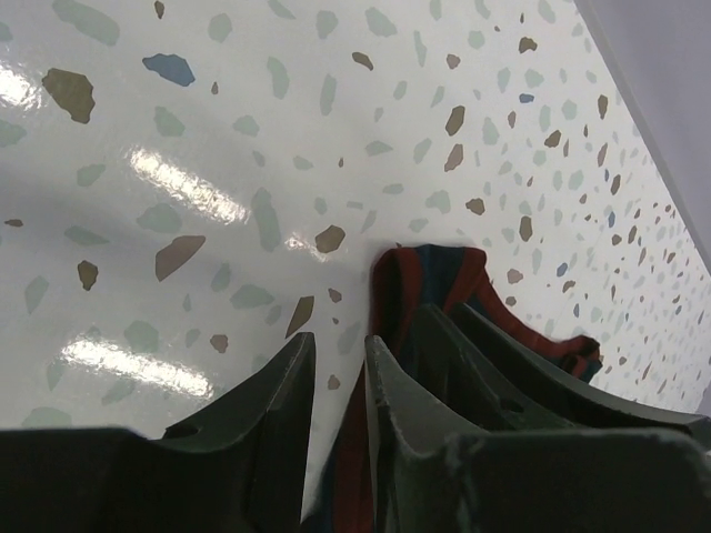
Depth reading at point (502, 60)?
About 281 millimetres
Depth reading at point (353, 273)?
About 254 millimetres
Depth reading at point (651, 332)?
About 521 millimetres
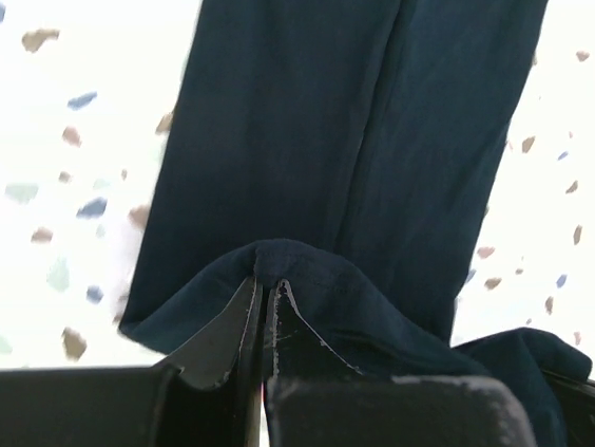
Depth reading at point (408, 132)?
About 290 millimetres
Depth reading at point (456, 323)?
About 345 millimetres
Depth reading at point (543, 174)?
About 357 millimetres
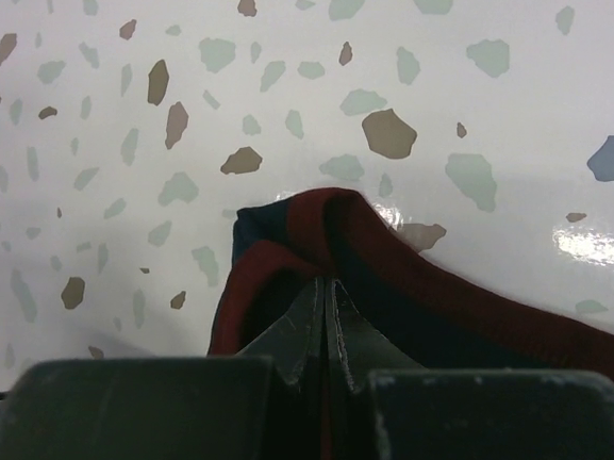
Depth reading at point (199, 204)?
About 184 millimetres
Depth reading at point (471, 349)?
About 131 millimetres
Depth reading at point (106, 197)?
About 207 millimetres
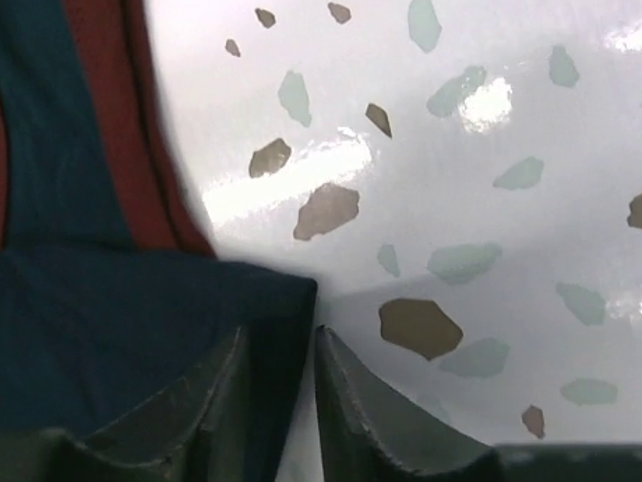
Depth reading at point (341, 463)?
About 88 millimetres
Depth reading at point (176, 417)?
About 83 millimetres
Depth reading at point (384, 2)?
About 129 millimetres
